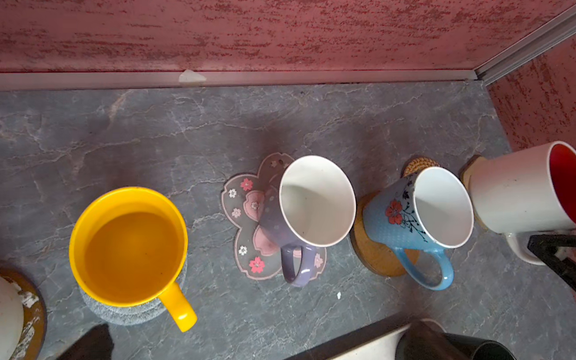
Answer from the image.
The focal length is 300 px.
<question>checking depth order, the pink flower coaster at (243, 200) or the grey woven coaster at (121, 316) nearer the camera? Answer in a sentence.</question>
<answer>Pretty sure it's the grey woven coaster.</answer>
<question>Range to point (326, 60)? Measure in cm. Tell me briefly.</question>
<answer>47.7cm, roughly.</answer>
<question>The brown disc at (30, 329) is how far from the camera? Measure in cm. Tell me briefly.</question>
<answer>24.2cm from the camera.</answer>
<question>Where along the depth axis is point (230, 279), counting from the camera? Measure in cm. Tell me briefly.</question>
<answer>33.7cm from the camera.</answer>
